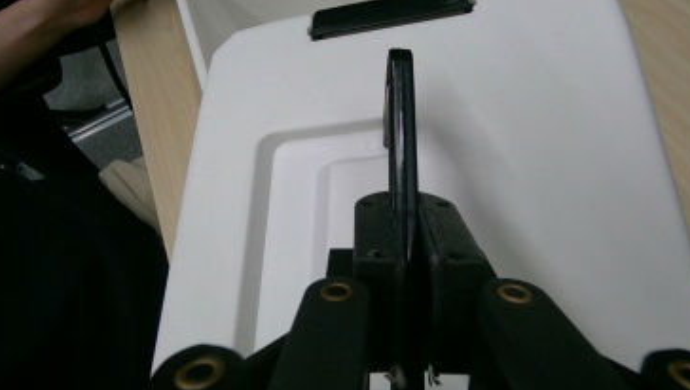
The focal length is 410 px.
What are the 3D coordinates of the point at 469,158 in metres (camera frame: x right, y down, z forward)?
(0.042, -0.012, 0.137)

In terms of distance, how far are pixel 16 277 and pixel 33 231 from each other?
0.051 m

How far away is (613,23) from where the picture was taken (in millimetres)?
137

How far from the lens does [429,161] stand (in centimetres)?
14.4

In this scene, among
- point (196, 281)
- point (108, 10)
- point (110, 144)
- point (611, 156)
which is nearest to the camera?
point (611, 156)

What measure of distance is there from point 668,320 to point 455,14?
5.18 inches

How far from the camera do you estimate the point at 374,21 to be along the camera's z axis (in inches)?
6.91

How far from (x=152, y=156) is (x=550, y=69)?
40.2 centimetres

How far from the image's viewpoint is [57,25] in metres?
0.495

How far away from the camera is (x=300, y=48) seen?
187 millimetres

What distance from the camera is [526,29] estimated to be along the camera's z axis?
153 mm

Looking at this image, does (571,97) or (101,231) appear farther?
(101,231)

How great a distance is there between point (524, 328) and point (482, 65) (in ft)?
0.387

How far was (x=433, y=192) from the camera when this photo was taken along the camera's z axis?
13.8 cm

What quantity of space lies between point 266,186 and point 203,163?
3.3 cm

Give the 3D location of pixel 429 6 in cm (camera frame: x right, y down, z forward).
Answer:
(3.5, -7.8, 16.9)

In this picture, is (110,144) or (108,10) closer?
(108,10)

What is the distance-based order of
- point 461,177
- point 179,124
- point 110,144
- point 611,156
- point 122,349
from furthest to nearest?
point 110,144, point 179,124, point 122,349, point 461,177, point 611,156

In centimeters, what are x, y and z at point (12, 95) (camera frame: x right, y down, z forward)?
(-40.1, -12.0, 50.7)

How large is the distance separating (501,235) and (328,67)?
0.104 m

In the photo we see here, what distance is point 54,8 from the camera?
481 millimetres

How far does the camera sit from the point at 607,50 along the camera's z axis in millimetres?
133

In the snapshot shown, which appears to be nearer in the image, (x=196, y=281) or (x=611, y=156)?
(x=611, y=156)
